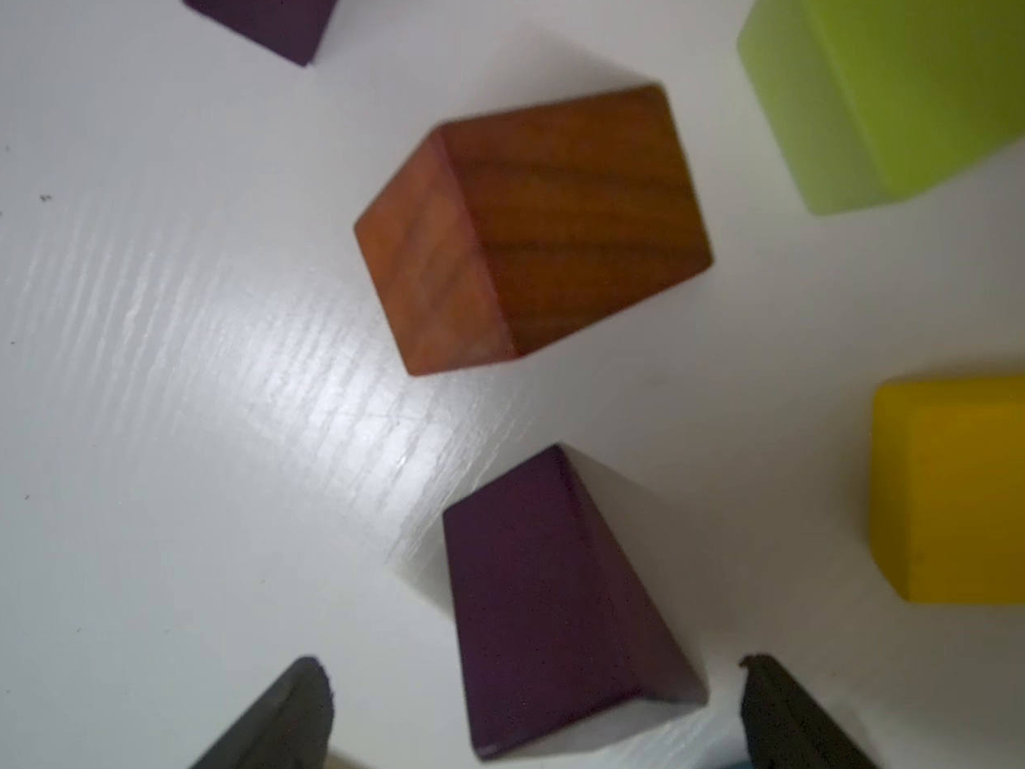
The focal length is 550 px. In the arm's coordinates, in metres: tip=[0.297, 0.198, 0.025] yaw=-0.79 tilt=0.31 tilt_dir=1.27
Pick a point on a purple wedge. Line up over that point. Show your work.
Purple wedge: at (552, 603)
Spot straight below the gripper: (529, 692)
Gap right in the picture ≈ 0.003 m
Gap up in the picture ≈ 0.015 m
Picture right, in the arm's axes = (cos(yaw), sin(yaw)) = (cos(-0.79), sin(-0.79)) = (0.704, -0.710)
Picture up, in the arm's axes = (-sin(yaw), cos(yaw)) = (0.710, 0.704)
Move = gap right × picture right + gap up × picture up = 0.003 × (0.704, -0.710) + 0.015 × (0.710, 0.704) = (0.013, 0.008) m
Target = tip + move = (0.297, 0.198) + (0.013, 0.008) = (0.310, 0.206) m
Length of the move = √(0.013² + 0.008²) = 0.015 m
Already lined up (within 0.02 m)? 0.015 < 0.02, so yes
